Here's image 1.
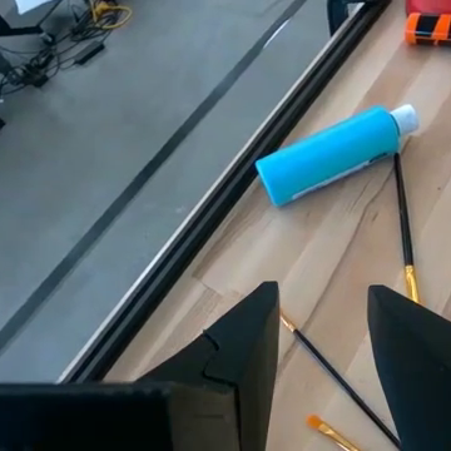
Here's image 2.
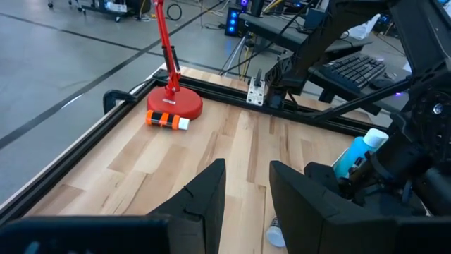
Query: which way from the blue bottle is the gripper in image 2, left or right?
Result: left
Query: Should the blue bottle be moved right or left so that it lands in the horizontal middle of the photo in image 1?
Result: left
